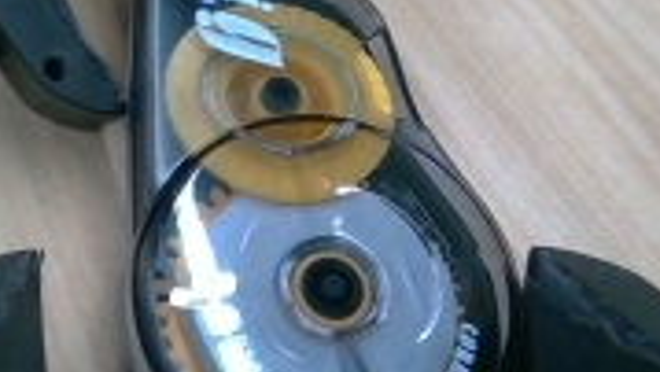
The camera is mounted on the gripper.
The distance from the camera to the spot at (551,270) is 3.4 inches.
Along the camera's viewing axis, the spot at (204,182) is 3.8 inches out.
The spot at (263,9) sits 4.4 inches from the camera.
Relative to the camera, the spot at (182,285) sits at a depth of 3.6 inches.
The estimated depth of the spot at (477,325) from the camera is 3.4 inches.
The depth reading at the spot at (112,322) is 4.4 inches.
